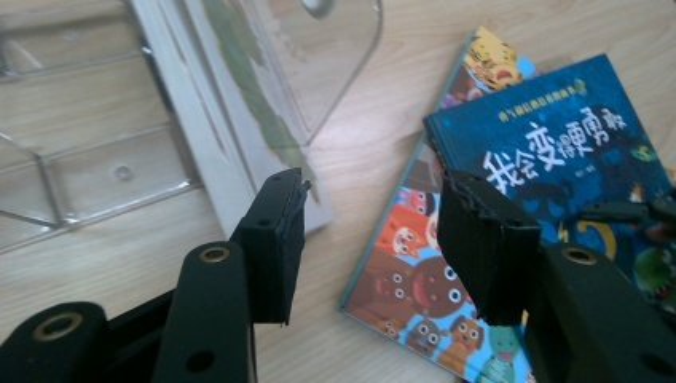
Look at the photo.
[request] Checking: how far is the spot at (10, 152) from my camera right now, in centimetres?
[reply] 20.5
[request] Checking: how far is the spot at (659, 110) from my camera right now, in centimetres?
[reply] 38.0
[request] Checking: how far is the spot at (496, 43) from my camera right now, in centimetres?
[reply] 30.1
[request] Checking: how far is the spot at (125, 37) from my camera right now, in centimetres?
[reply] 23.7
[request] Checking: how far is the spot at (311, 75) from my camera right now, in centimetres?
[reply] 22.9
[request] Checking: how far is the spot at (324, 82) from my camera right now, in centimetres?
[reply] 23.2
